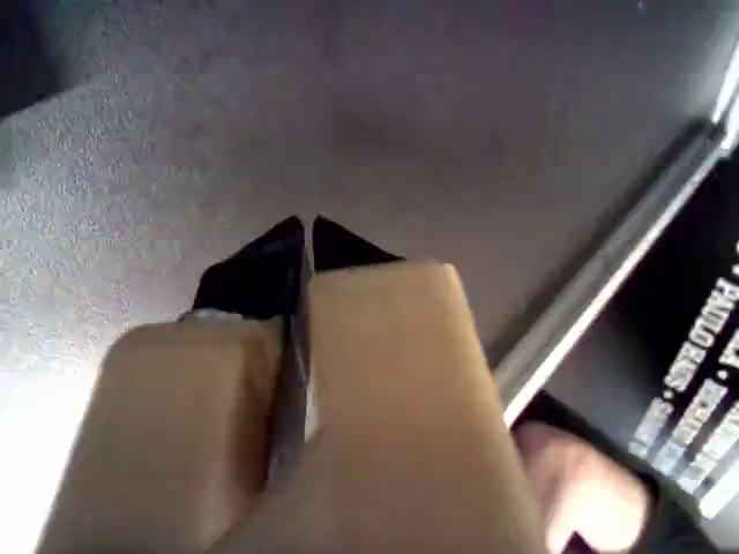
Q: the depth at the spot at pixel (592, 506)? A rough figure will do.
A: 70 centimetres
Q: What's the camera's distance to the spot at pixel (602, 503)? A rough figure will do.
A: 70 centimetres
